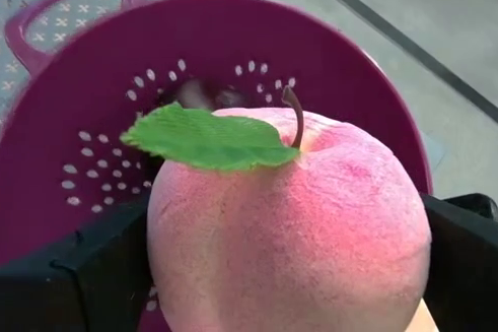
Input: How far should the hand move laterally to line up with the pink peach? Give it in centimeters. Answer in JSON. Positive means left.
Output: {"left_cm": 0.4}
